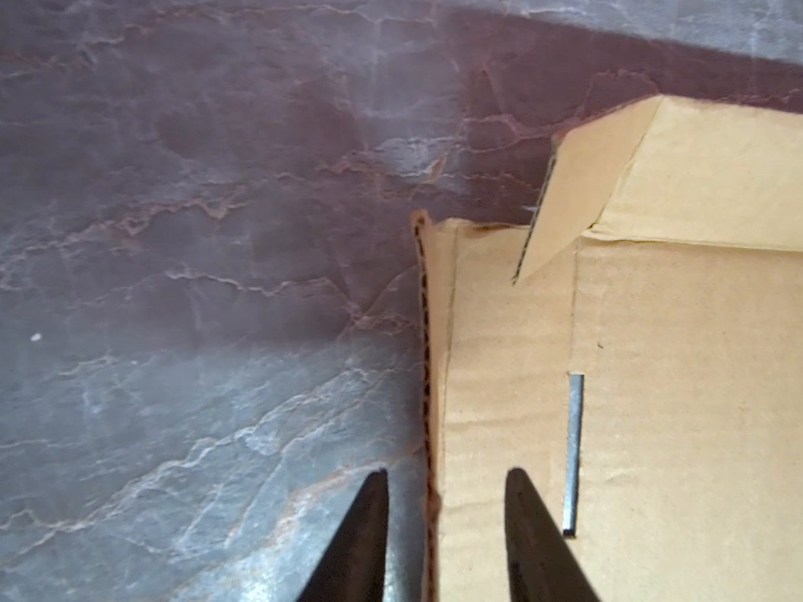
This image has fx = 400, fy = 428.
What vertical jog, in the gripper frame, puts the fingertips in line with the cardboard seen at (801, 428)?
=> 0.046 m down
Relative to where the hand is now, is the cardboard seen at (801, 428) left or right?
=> right
